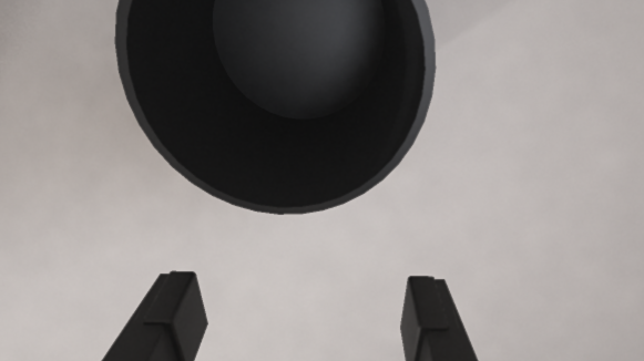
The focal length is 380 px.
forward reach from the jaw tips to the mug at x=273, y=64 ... 5 inches
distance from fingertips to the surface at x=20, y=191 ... 9 inches
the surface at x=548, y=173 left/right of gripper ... right
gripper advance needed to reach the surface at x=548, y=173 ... 5 inches
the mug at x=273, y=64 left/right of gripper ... left
